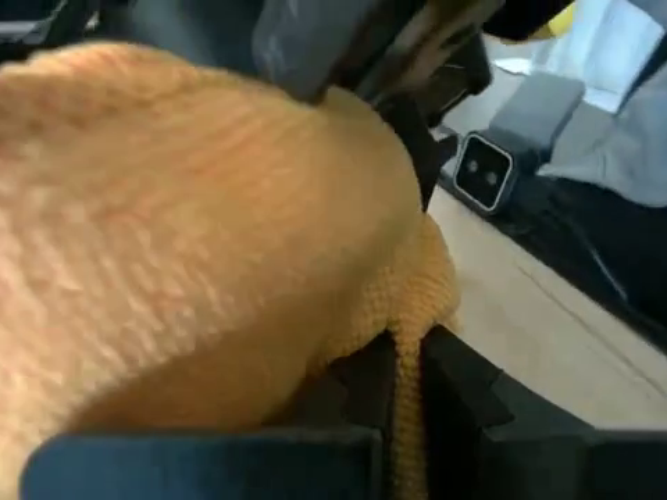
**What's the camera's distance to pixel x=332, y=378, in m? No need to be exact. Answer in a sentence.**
The distance between the lens and pixel x=332, y=378 is 0.07 m.

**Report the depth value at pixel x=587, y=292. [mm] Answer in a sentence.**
The distance between the lens and pixel x=587, y=292 is 296 mm.

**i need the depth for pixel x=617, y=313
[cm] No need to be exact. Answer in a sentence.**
Along the camera's viewing axis, pixel x=617, y=313 is 28 cm out.

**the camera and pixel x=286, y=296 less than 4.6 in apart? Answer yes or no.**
yes

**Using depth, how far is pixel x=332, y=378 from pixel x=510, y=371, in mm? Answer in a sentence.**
Going straight from pixel x=332, y=378 to pixel x=510, y=371 covers 200 mm.

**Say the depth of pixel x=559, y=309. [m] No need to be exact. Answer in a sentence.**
From where the picture was taken, pixel x=559, y=309 is about 0.28 m away.

